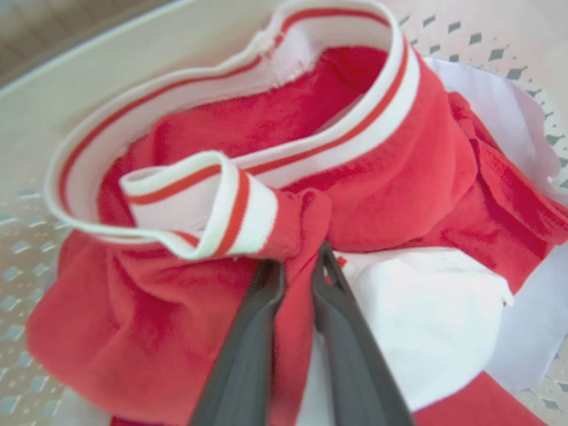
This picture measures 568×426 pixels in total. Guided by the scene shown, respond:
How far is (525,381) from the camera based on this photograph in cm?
14.7

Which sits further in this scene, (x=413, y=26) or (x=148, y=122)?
(x=413, y=26)

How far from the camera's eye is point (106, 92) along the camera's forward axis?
105 millimetres

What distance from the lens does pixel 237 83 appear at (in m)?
0.119

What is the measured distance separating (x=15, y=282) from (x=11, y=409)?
55mm

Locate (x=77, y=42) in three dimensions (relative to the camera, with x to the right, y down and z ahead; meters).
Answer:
(-0.061, -0.051, 0.086)

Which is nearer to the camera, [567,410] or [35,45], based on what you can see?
[35,45]

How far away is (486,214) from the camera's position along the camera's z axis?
14.2 centimetres

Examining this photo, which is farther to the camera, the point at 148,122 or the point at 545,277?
the point at 545,277

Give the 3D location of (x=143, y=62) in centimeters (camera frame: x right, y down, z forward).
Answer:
(-4.9, -5.3, 10.3)

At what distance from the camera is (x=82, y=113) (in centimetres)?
10.6

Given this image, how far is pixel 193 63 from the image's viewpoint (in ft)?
0.369

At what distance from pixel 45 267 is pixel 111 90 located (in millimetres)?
104

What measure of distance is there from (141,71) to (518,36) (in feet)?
0.530

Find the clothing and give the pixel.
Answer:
(404, 178)

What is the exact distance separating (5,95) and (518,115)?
0.702 feet

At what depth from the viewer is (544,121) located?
0.448ft

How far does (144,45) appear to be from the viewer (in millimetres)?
97
